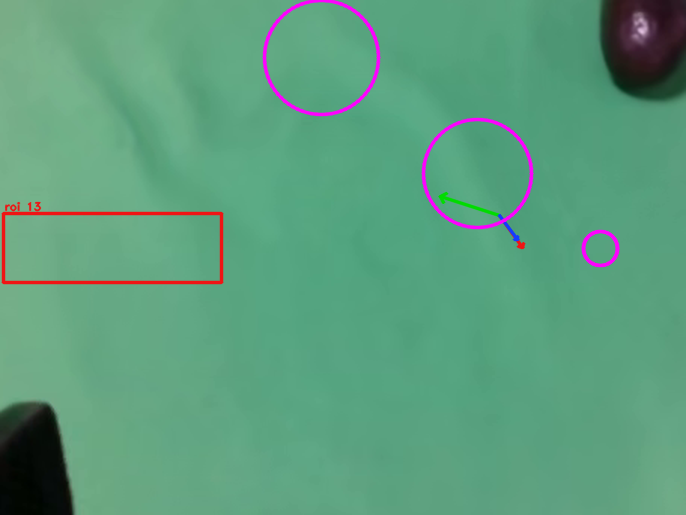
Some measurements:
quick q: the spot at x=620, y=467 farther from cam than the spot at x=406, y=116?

no

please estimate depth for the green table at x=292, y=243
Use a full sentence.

Relative to the camera, the green table at x=292, y=243 sits at a depth of 396 mm.

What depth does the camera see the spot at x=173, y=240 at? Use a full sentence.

From the look of it, the spot at x=173, y=240 is 395 mm from the camera.

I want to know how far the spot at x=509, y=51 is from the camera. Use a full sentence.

From where the picture was taken, the spot at x=509, y=51 is about 439 mm away.

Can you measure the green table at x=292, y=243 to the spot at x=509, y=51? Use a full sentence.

A straight line from the green table at x=292, y=243 to the spot at x=509, y=51 would be 146 mm long.

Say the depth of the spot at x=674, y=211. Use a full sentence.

The spot at x=674, y=211 appears at a camera distance of 395 mm.

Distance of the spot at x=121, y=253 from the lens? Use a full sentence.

The spot at x=121, y=253 has a depth from the camera of 391 mm.

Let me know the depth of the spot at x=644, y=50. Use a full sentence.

Seen from the camera, the spot at x=644, y=50 lies at a depth of 406 mm.

